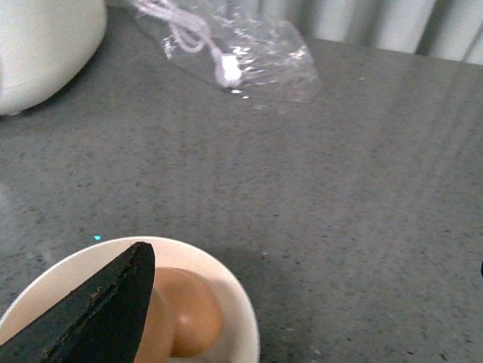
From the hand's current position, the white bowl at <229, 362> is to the left.
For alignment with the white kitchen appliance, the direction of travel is left.
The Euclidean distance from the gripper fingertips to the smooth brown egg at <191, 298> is five inches.
